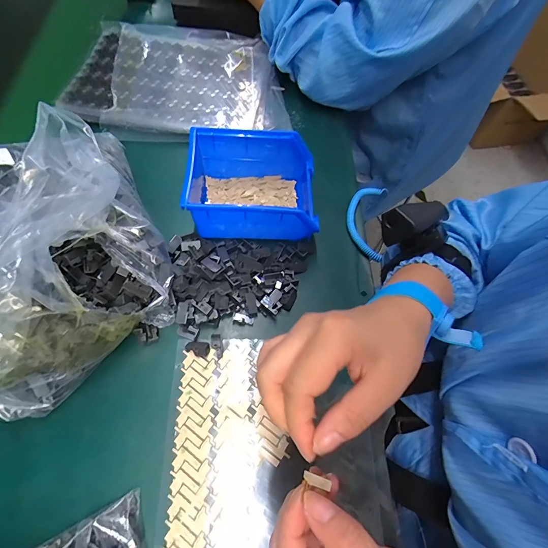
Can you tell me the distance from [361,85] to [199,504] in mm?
507

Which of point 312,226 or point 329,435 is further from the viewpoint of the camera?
point 312,226

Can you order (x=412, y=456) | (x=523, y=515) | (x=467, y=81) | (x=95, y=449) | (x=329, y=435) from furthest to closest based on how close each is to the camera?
1. (x=467, y=81)
2. (x=412, y=456)
3. (x=95, y=449)
4. (x=523, y=515)
5. (x=329, y=435)

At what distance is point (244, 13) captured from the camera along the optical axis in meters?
0.49

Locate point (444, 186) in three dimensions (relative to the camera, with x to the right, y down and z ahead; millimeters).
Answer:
(793, -407, 1483)

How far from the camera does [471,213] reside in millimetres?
295

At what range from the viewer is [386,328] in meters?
0.19

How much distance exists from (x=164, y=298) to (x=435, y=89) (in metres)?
0.53

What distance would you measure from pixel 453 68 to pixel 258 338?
1.692ft

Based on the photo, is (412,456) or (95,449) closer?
(95,449)

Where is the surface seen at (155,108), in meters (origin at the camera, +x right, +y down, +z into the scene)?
(-0.160, -0.224, 0.429)

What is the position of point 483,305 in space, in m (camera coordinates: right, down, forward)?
(0.172, 0.026, 0.261)

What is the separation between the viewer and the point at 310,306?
34.0cm

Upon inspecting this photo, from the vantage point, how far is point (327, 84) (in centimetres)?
43.4

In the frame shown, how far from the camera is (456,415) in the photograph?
26.8 centimetres

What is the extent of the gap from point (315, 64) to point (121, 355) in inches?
16.86

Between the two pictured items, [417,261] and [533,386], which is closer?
[533,386]

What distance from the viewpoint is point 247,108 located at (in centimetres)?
44.6

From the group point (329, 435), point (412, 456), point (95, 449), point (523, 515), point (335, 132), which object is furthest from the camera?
point (335, 132)

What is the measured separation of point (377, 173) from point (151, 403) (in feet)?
2.00

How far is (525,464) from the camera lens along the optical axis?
199mm

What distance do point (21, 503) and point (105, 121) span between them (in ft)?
1.33

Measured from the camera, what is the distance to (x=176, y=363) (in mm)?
304
